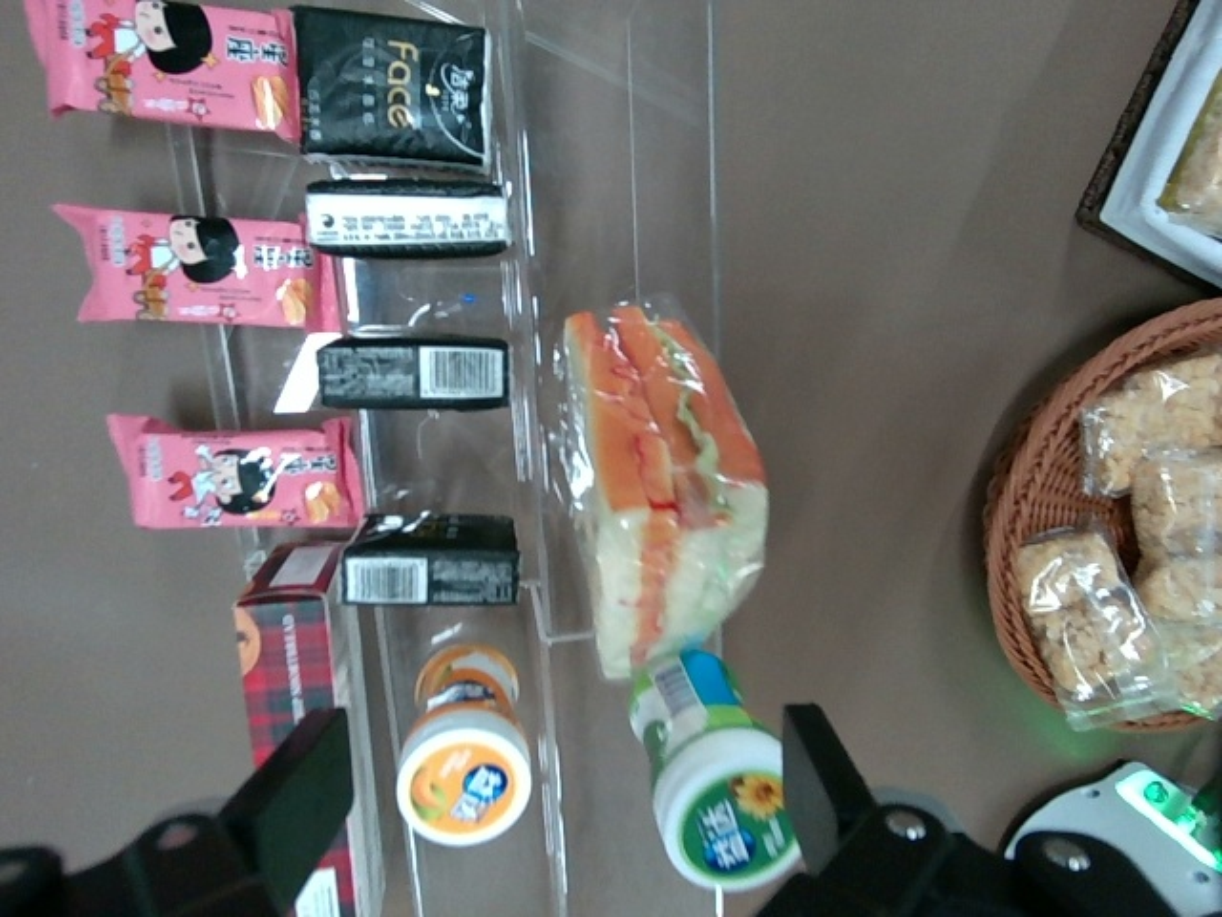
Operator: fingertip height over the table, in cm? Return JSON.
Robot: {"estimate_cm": 30.1}
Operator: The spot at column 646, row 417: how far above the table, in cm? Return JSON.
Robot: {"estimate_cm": 22.1}
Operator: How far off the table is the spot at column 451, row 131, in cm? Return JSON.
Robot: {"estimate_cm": 12.0}
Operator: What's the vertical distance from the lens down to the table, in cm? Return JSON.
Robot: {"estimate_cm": 43.9}
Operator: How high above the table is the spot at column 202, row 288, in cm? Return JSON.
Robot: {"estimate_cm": 6.7}
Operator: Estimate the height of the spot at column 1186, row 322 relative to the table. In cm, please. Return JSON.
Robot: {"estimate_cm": 6.1}
